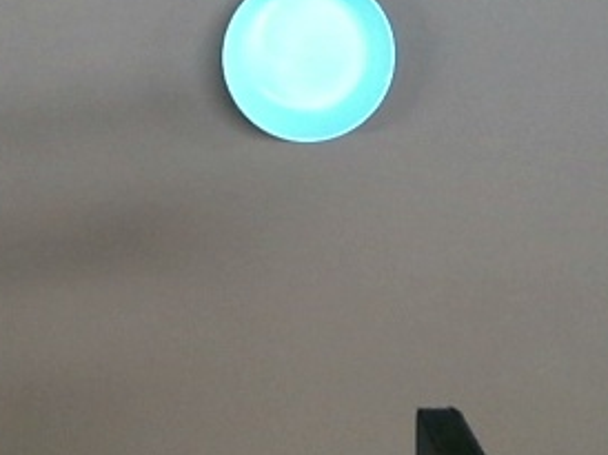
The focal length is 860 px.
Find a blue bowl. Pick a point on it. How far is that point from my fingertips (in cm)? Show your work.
Where the fingertips would meet: at (164, 424), depth ≈ 16.4 cm
Blue bowl: at (307, 61), depth ≈ 63.2 cm
Ahead = object depth − fingertip depth = 63.2 − 16.4 = 46.8 cm
Right of the fingertips ≈ 7.4 cm
Down from the fingertips ≈ -9.7 cm
Straight-line distance = √(ahead² + right² + down²) = √(46.8² + 7.4² + (-9.7)²) = 48.4 cm
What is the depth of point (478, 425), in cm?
68.9
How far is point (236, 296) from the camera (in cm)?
67.6
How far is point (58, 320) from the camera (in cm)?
68.3
